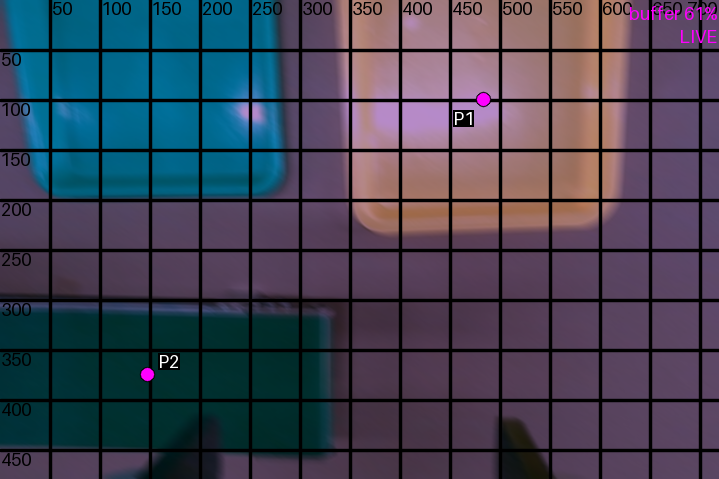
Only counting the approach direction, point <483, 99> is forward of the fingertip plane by 329 mm.
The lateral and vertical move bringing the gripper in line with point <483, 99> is 103 mm to the right and 181 mm up.
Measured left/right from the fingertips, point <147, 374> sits 231 mm to the left.
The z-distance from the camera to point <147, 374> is 465 mm.
